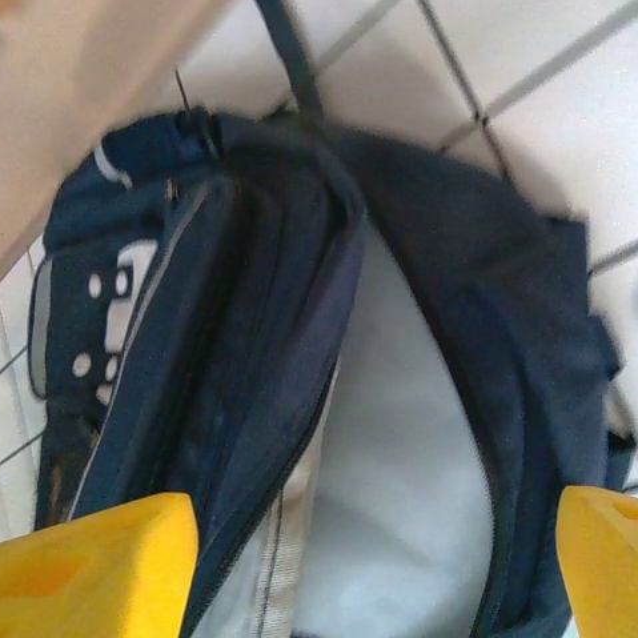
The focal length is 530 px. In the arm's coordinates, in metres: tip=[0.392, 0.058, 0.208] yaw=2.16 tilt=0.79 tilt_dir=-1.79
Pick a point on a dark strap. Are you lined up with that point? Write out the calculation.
Dark strap: pixel (280, 28)
Going straight down, the gripper lands at: (563, 434)
Gap right in the picture ≈ -0.191 m
Gap up in the picture ≈ 0.262 m
Picture right, in the arm's axes = (cos(yaw), sin(yaw)) = (cos(2.16), sin(2.16)) = (-0.556, 0.831)
Picture up, in the arm's axes = (-sin(yaw), cos(yaw)) = (-0.831, -0.556)
Move = gap right × picture right + gap up × picture up = -0.191 × (-0.556, 0.831) + 0.262 × (-0.831, -0.556) = (-0.112, -0.304) m
Goal = tip + move = (0.392, 0.058) + (-0.112, -0.304) = (0.280, -0.246) m
Length of the move = √((-0.112)² + (-0.304)²) = 0.324 m
Lined up (within 0.02 m)? 0.324 ≥ 0.02, so no
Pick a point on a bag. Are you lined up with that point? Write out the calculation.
Bag: pixel (195, 284)
Going straight down, the gripper lands at: (563, 434)
Gap right in the picture ≈ -0.125 m
Gap up in the picture ≈ 0.062 m
Picture right, in the arm's axes = (cos(yaw), sin(yaw)) = (cos(2.16), sin(2.16)) = (-0.556, 0.831)
Picture up, in the arm's axes = (-sin(yaw), cos(yaw)) = (-0.831, -0.556)
Move = gap right × picture right + gap up × picture up = -0.125 × (-0.556, 0.831) + 0.062 × (-0.831, -0.556) = (0.018, -0.138) m
Goal = tip + move = (0.392, 0.058) + (0.018, -0.138) = (0.410, -0.080) m
Length of the move = √(0.018² + (-0.138)²) = 0.139 m
Lined up (within 0.02 m)? 0.139 ≥ 0.02, so no
